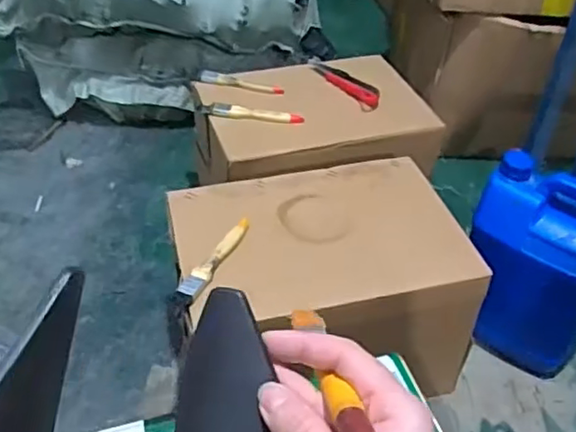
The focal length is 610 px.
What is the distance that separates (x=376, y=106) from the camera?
0.957 metres

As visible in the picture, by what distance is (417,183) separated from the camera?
81.2cm

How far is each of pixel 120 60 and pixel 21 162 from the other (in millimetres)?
289

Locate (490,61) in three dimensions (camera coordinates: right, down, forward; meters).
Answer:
(0.356, -0.270, 1.064)

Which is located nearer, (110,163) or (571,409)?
(571,409)

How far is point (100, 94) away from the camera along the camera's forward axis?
4.234 ft

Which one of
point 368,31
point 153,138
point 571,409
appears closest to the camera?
point 571,409

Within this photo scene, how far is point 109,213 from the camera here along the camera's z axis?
3.633ft

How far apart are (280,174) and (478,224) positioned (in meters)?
0.279

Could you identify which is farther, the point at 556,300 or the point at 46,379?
the point at 556,300

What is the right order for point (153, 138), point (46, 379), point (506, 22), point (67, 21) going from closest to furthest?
point (46, 379) → point (506, 22) → point (67, 21) → point (153, 138)

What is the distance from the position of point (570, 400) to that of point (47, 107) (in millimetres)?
1192

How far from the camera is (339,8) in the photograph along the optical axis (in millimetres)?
1518

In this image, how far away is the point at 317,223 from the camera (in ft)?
2.529

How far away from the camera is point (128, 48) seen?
124.5 centimetres

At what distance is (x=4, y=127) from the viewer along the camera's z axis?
131.1 centimetres

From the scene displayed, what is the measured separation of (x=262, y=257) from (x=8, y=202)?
65.0cm

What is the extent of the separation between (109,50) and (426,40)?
2.092 ft

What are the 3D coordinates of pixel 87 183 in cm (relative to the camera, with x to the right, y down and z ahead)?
(-39.1, -6.4, 118.5)

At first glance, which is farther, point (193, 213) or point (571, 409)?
point (571, 409)

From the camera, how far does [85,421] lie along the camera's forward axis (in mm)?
836

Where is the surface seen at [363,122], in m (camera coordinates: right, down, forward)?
(0.116, -0.143, 0.926)

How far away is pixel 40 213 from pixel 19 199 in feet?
0.221
